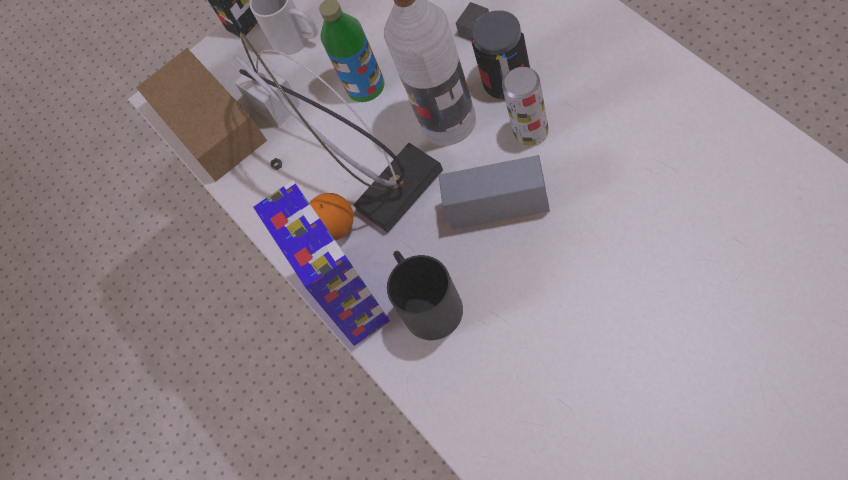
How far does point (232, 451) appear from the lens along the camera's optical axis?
2230 millimetres

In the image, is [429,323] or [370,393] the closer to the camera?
[429,323]

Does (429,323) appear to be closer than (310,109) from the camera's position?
Yes

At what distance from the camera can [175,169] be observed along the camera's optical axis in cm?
261.2

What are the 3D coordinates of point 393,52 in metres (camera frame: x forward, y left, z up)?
(1.277, 0.041, 0.249)

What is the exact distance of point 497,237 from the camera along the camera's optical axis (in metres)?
1.38

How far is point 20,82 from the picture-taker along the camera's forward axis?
2.87 meters

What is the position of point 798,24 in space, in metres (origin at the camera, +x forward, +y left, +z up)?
(2.399, -0.935, 0.538)

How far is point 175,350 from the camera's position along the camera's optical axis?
2.38m

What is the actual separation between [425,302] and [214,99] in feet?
1.56

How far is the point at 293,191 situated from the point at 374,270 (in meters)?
0.23

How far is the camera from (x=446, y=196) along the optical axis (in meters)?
1.34

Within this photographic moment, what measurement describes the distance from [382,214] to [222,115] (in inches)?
12.05

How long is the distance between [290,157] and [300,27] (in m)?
0.23

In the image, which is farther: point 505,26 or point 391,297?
point 505,26

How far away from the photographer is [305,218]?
1.21 m

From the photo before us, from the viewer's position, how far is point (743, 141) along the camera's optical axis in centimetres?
136.5

